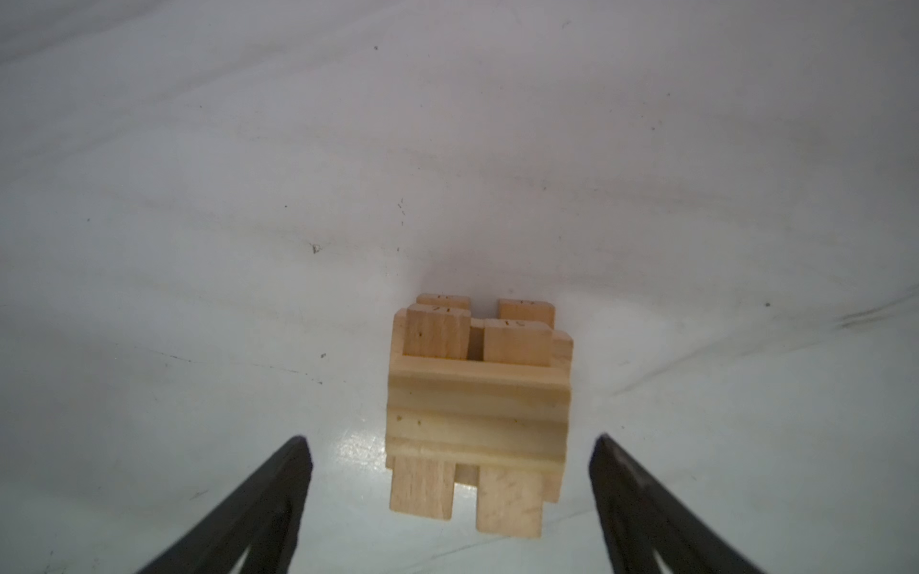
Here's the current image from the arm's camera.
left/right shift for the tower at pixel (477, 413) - Right by 11 mm.
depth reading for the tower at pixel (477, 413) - 105 mm.
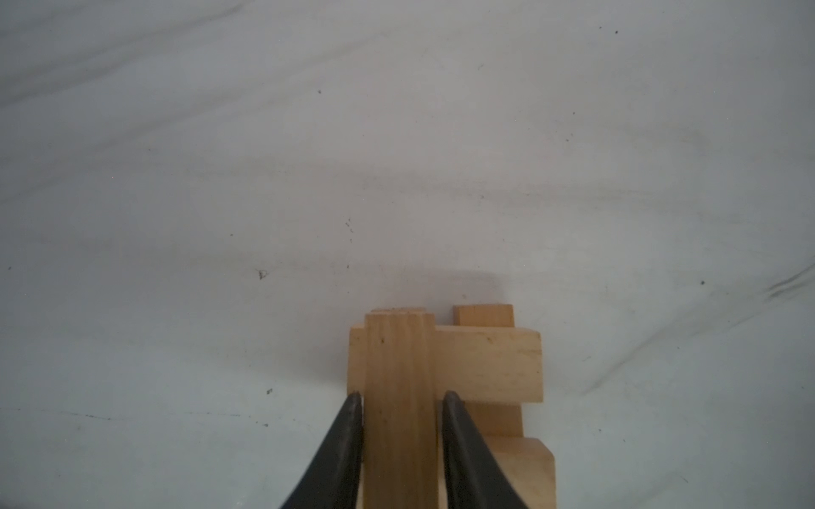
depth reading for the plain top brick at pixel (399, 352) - 98 mm.
